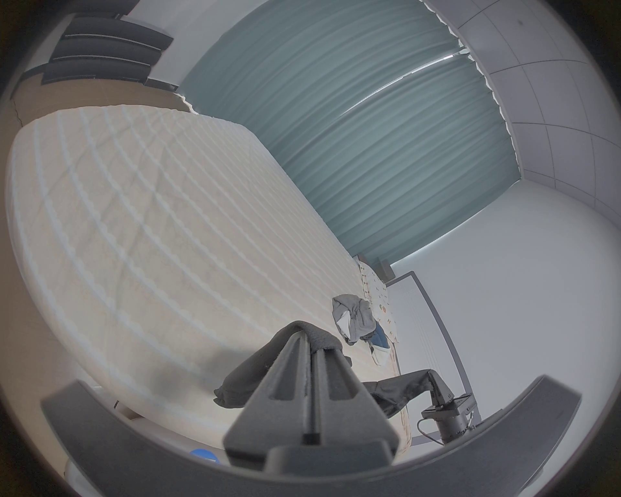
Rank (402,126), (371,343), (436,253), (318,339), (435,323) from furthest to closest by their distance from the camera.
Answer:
(436,253) → (402,126) → (435,323) → (371,343) → (318,339)

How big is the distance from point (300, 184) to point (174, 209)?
4.714 feet

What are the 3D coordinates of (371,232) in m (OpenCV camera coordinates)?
(0.685, -0.177, 1.792)

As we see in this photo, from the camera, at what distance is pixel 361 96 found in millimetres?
1157

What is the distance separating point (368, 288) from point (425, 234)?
42.61 inches

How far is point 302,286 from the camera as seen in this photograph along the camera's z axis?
0.631 meters

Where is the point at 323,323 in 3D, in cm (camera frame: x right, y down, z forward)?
(5.5, 28.8, 60.9)

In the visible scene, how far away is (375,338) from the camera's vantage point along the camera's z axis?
0.818m

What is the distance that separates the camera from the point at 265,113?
1.321 metres

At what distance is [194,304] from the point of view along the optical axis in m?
0.276

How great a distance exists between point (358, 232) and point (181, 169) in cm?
169.5

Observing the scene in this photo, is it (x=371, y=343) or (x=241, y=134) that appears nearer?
(x=371, y=343)

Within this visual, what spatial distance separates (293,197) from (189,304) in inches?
38.23

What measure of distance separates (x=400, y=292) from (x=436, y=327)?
525mm

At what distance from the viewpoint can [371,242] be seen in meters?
1.857

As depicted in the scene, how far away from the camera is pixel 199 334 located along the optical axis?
9.98 inches

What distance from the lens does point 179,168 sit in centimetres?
38.7

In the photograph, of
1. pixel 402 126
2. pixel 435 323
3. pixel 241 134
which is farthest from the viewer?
pixel 402 126

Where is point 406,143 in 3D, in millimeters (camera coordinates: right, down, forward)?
(919, -996, 1298)

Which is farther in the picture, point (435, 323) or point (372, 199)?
point (372, 199)

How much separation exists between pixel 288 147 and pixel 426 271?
1851 mm

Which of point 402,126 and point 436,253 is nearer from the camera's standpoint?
point 402,126

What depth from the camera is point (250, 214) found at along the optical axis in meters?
0.590
